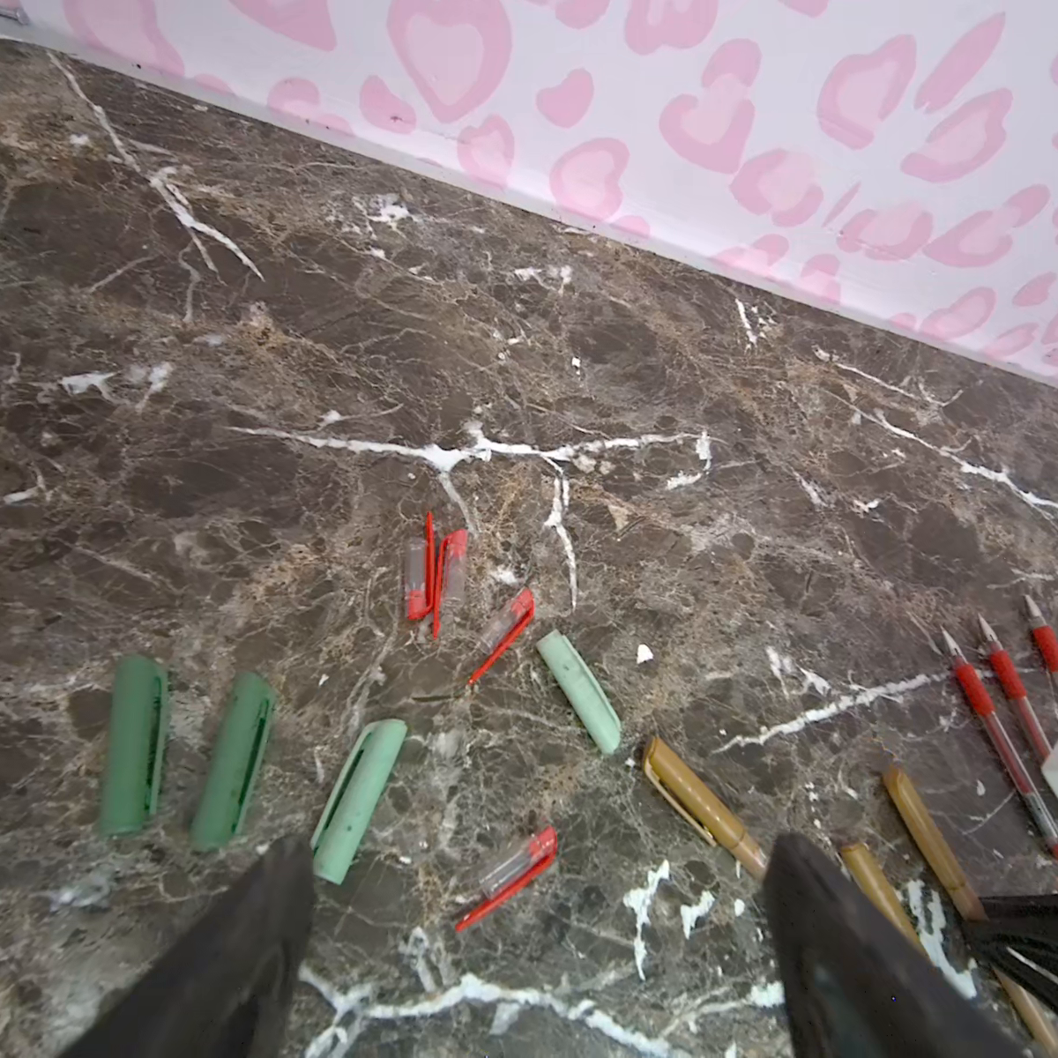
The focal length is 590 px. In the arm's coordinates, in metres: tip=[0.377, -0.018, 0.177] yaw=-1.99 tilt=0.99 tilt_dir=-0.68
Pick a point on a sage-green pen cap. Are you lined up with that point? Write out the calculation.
Sage-green pen cap: pixel (575, 677)
Spot straight below the gripper: (391, 856)
Offset right in the picture: about 0.076 m
Offset up in the picture: about 0.069 m
Picture right, in the arm's axes = (cos(yaw), sin(yaw)) = (cos(-1.99), sin(-1.99)) = (-0.407, -0.913)
Picture up, in the arm's axes = (-sin(yaw), cos(yaw)) = (0.913, -0.407)
Move = offset right * picture right + offset up * picture up = 0.076 * (-0.407, -0.913) + 0.069 * (0.913, -0.407) = (0.032, -0.097) m
Target = tip + move = (0.377, -0.018) + (0.032, -0.097) = (0.409, -0.115) m
Length of the move = sqrt(0.032^2 + (-0.097)^2) = 0.102 m
Lined up (within 0.02 m)? 0.102 >= 0.02, so no
